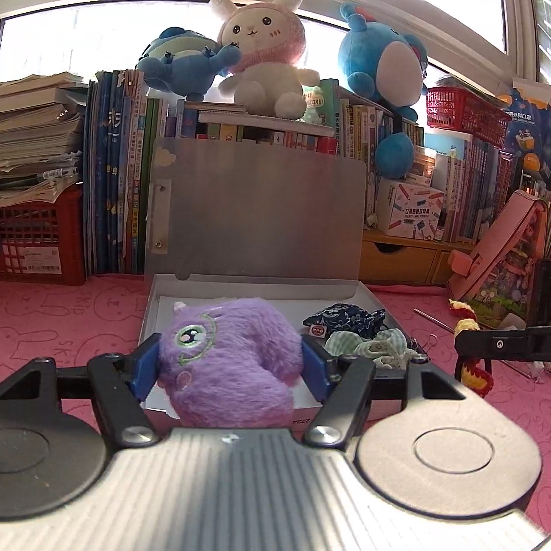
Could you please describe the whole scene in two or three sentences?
A gripper is in front of an open white box on a pink-covered surface, with a fluffy purple plush between its jaws and bundles of cloth in the box. Behind the box are rows of books, a stack of papers and red baskets. Several stuffed toys sit on top of the books in front of bright windows.
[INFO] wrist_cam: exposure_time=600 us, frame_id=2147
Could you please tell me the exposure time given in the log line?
The exposure time is 600 us.
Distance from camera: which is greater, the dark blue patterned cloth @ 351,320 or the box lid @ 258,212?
the box lid
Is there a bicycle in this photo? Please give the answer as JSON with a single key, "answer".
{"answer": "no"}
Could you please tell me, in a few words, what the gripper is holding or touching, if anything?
A fluffy purple plush toy.
